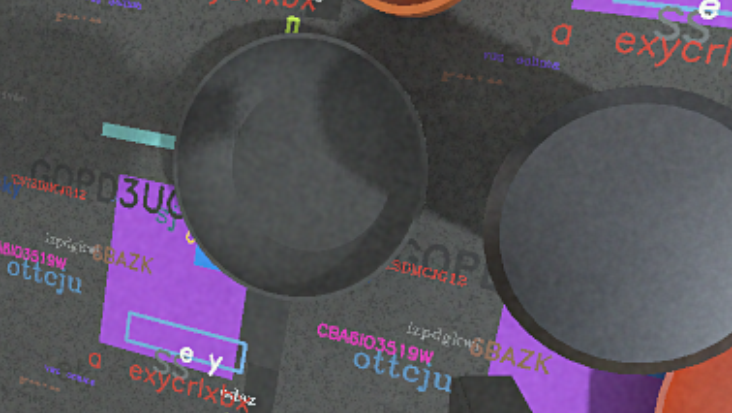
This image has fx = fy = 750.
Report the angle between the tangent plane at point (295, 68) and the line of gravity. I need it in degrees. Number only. 50
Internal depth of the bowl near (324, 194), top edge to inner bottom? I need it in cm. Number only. 2
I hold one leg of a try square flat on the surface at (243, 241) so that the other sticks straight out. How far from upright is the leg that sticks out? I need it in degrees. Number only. 43
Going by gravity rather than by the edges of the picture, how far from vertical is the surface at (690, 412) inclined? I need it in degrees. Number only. 54
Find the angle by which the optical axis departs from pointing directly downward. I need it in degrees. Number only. 13
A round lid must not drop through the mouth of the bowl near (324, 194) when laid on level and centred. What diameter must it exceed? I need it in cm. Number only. 10
